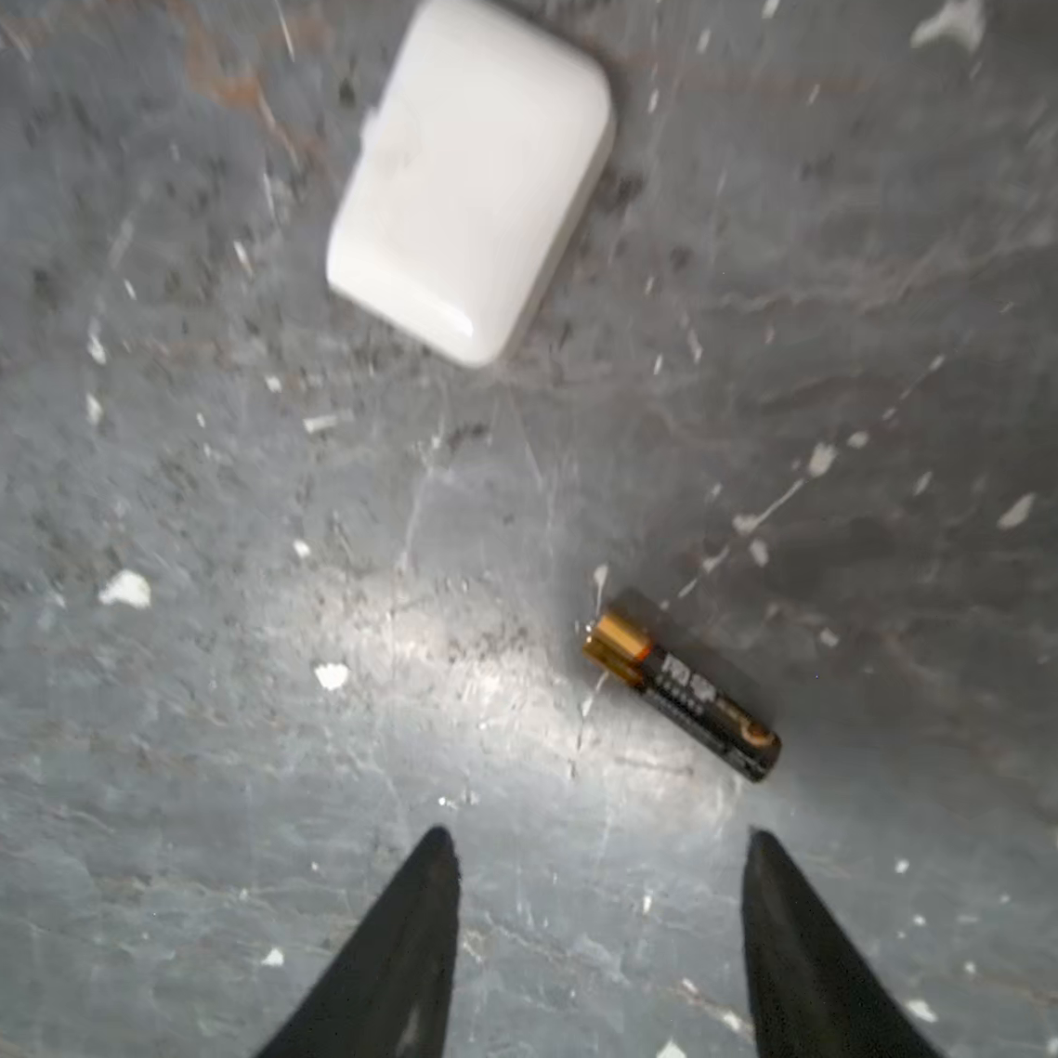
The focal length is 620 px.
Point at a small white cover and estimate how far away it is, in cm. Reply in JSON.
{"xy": [468, 174], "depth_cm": 11.0}
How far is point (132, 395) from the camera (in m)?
0.14
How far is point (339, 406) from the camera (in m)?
0.13
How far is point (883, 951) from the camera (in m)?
0.13
